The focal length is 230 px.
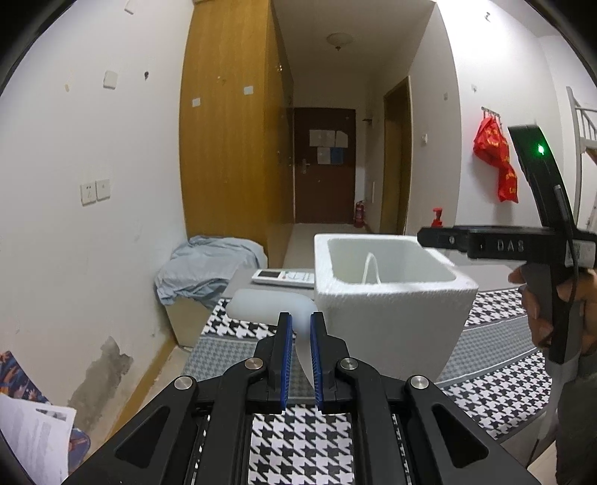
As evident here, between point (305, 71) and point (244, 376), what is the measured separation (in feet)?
13.133

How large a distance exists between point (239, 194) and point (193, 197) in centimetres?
33.7

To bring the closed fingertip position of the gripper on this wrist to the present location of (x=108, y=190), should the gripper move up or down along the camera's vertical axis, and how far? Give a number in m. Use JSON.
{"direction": "up", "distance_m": 0.339}

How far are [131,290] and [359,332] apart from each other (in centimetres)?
113.9

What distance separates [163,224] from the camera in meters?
1.193

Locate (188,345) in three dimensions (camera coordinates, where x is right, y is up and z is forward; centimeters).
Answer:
(-69.4, -53.2, 123.8)

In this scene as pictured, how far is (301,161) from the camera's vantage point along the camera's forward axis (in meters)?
3.641

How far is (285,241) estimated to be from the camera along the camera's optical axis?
2.583 m

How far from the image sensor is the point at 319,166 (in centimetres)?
366.2

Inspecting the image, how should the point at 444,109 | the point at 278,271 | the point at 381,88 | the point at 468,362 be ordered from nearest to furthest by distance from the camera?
the point at 468,362 < the point at 278,271 < the point at 444,109 < the point at 381,88

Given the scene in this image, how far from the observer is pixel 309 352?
0.414 feet

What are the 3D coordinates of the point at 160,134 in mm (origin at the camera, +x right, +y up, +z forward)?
(-821, 736, 1019)

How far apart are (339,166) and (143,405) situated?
13.030ft

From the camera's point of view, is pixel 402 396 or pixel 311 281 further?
pixel 311 281

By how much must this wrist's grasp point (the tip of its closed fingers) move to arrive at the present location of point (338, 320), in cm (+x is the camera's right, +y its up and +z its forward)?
(3.5, -2.0, 6.9)

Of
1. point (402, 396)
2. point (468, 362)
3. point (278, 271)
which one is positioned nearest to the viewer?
point (402, 396)

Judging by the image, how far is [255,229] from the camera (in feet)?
4.847

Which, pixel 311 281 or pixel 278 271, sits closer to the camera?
pixel 311 281

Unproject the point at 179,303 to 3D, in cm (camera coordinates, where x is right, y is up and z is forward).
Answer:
(-64.5, -23.2, 109.1)

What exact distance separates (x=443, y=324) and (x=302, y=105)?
159.80 inches

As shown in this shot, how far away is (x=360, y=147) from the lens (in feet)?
11.439

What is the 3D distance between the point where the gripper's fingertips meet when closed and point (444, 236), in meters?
0.130

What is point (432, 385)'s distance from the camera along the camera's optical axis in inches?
2.46

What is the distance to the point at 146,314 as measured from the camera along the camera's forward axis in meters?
1.020

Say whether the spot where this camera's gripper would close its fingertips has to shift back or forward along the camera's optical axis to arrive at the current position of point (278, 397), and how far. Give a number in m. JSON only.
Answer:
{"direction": "back", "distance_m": 0.062}

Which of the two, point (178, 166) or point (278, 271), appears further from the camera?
point (178, 166)

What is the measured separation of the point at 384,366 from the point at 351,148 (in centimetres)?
392.2
